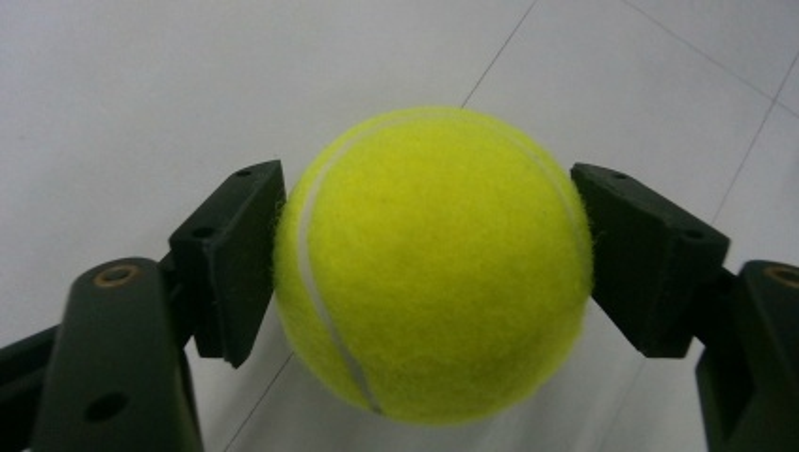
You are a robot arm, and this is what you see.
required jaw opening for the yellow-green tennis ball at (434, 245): 6.8 cm
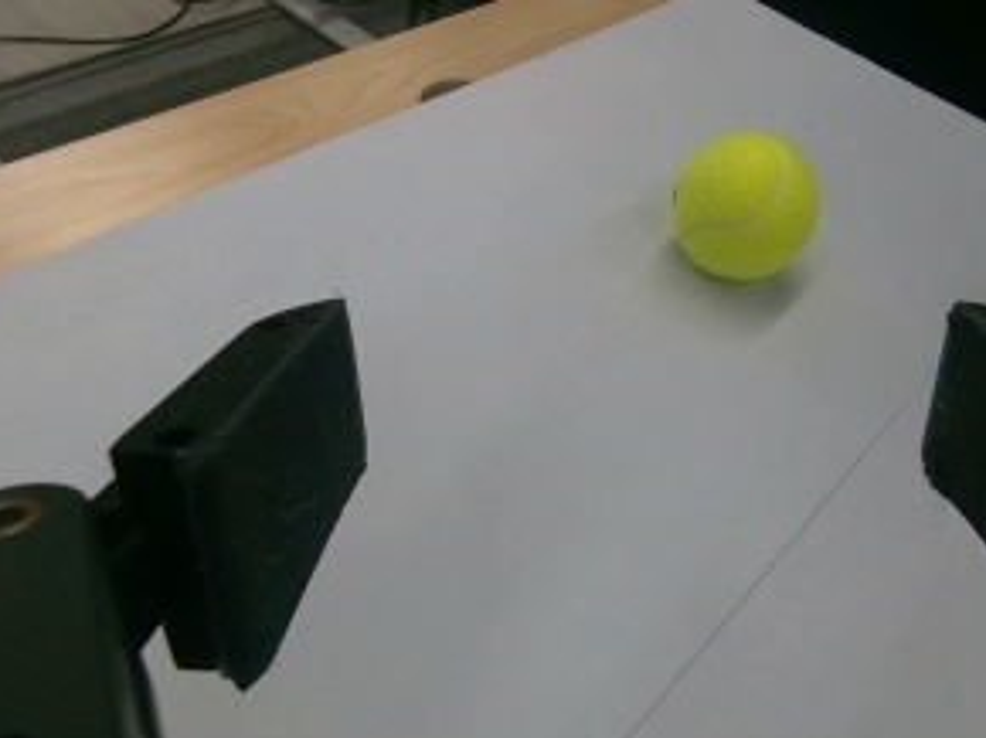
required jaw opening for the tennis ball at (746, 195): 6.2 cm
